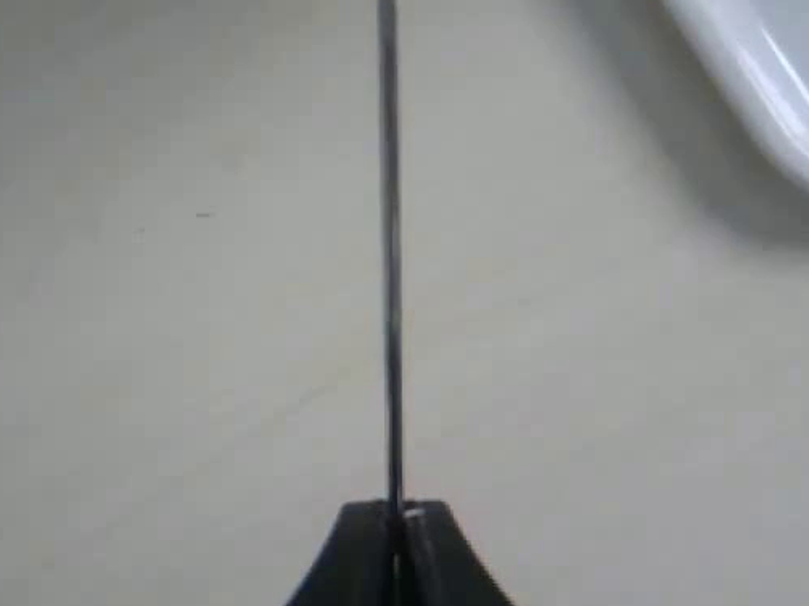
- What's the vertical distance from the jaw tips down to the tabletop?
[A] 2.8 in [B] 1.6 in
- A
